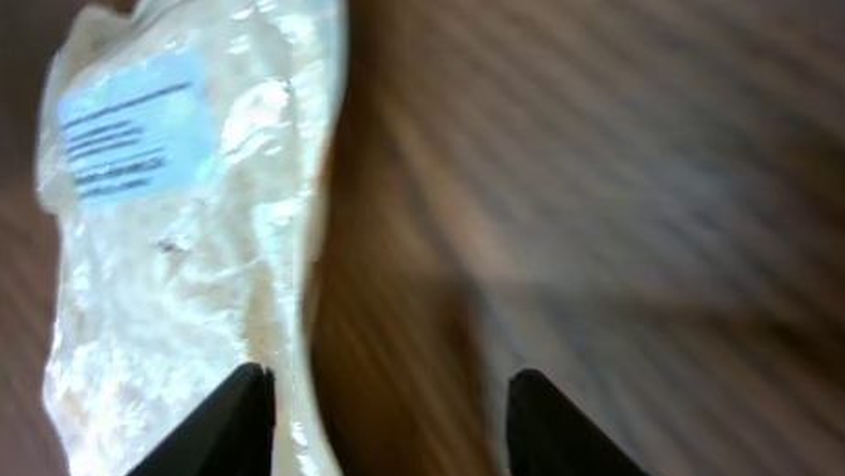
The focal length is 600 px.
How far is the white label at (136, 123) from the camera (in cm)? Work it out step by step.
Physical span ≈ 3.2 cm
Endpoints: (125, 70), (150, 192)
Span in pixels = √((150 - 125)² + (192 - 70)²) = 125 px
Depth = focal length · physical span / span in pixels = 600 · 3.2 / 125 = 15.4 cm
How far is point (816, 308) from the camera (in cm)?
10.6
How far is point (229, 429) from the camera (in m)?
0.072
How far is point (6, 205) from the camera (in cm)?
25.1
